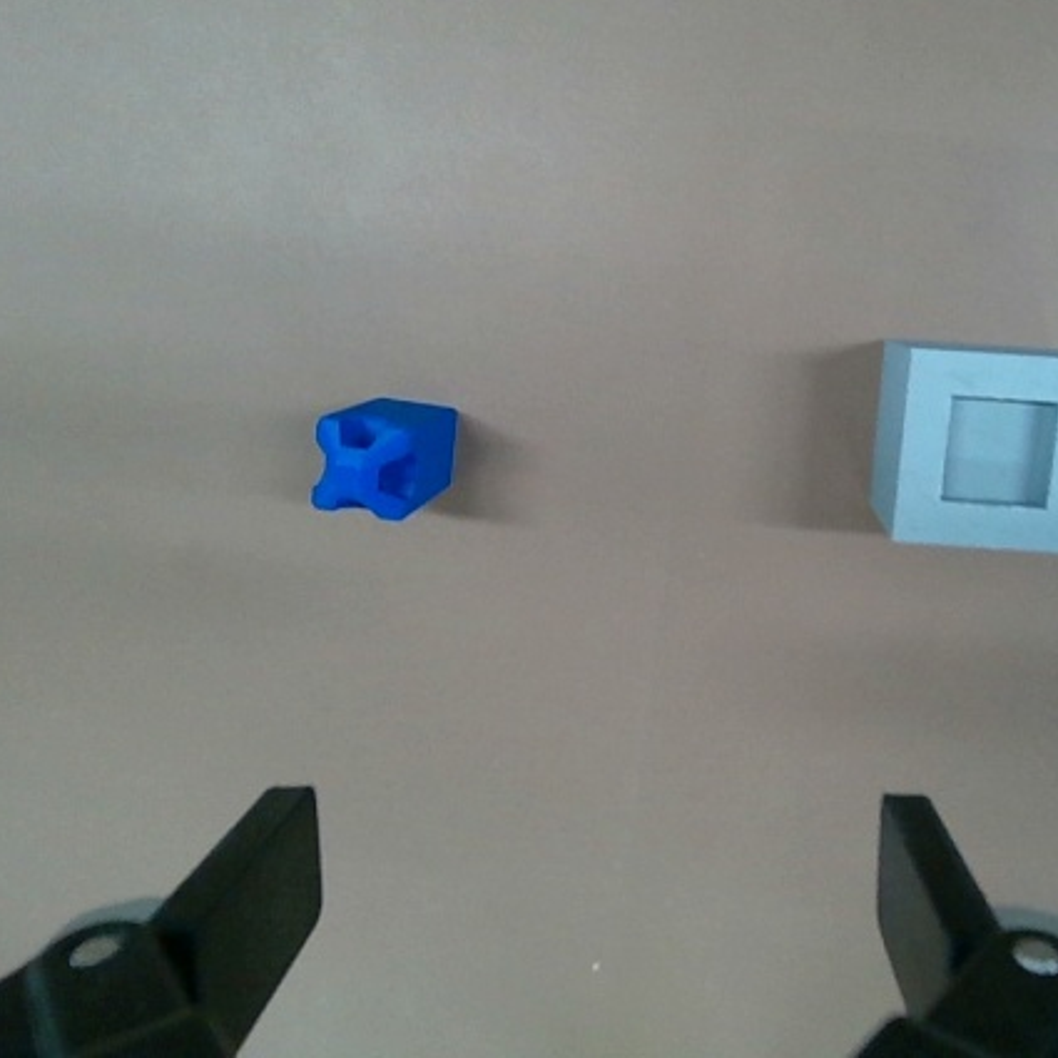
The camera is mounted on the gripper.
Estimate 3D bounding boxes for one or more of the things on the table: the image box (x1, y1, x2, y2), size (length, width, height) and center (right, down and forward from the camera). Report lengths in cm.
- blue plastic block: [311, 398, 458, 520], [5.1, 4.9, 9.0], [-6.7, -4.0, 49.7] cm

